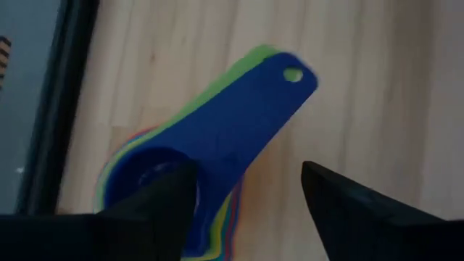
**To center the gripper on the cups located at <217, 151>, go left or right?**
Left.

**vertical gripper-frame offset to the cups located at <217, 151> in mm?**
Up: 13 millimeters.

